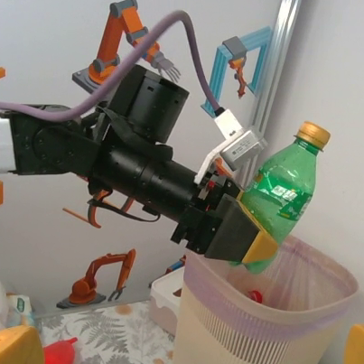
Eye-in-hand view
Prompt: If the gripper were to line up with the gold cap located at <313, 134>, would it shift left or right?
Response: Right.

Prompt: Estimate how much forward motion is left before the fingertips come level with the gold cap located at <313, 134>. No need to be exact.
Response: Roughly 27 cm.

